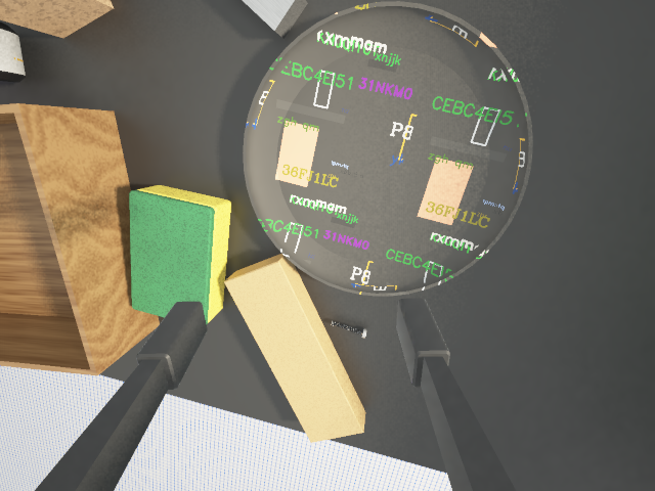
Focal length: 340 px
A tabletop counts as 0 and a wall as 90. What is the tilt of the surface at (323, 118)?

about 0 degrees

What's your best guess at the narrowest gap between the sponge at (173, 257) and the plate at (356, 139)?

about 2.4 cm

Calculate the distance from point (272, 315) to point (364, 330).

about 7.3 cm

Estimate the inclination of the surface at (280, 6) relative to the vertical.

about 90 degrees

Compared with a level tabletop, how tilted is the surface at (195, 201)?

about 88 degrees

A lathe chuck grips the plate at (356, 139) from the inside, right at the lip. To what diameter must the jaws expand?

about 17.5 cm

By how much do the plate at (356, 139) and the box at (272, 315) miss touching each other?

about 0.4 cm

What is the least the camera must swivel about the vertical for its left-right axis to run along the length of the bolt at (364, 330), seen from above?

about 14 degrees

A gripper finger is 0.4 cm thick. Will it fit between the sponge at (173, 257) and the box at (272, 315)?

yep

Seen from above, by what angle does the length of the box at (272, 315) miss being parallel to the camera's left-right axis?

about 66 degrees

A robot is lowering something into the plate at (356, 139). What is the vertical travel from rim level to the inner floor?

about 1.4 cm

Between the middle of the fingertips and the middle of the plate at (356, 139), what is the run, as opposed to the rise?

about 3.0 cm

